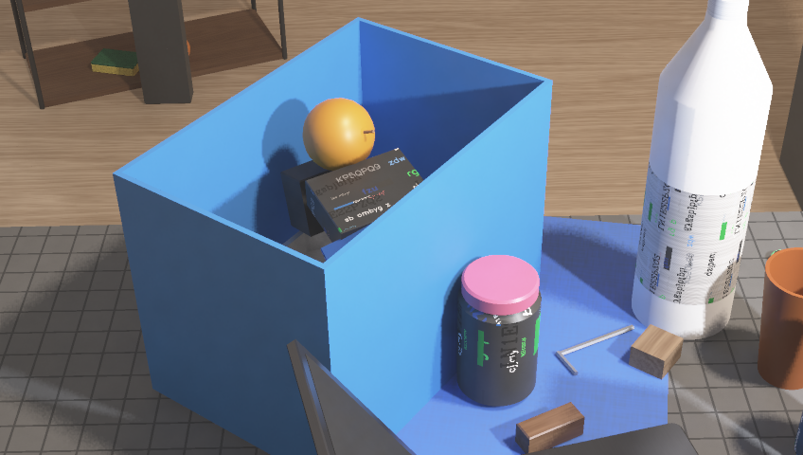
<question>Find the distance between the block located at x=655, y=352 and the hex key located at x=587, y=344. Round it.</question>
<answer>6 centimeters</answer>
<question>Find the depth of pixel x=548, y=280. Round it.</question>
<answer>116 centimeters</answer>
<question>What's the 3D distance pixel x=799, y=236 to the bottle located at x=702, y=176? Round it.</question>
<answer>27 centimeters</answer>
